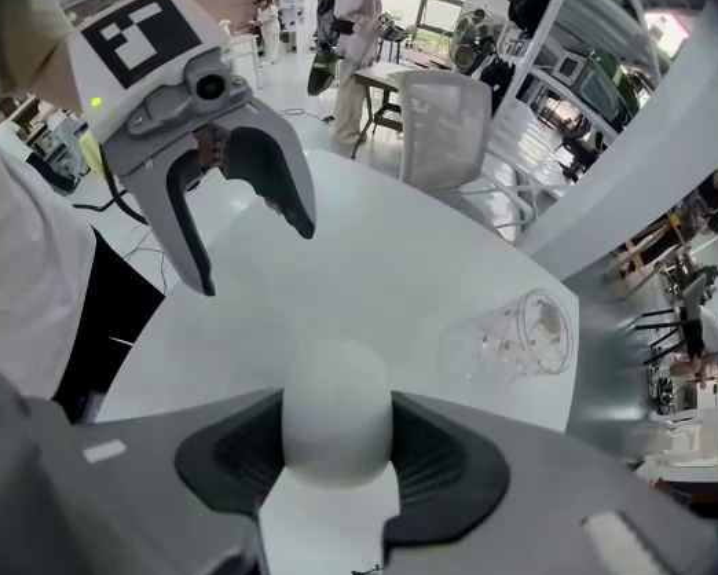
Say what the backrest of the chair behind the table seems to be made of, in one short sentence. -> The backrest seems to be made of mesh fabric.
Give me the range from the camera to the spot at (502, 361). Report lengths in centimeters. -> 19.4 centimetres
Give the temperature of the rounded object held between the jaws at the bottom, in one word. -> Unknown
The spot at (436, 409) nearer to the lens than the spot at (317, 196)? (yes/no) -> Yes
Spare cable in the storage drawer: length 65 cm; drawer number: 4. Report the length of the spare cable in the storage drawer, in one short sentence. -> The spare cable is 65 cm long.
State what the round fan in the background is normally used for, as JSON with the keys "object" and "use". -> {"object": "fan", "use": "moving air to cool or ventilate a space"}
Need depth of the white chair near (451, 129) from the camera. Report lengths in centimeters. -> 52.5 centimetres
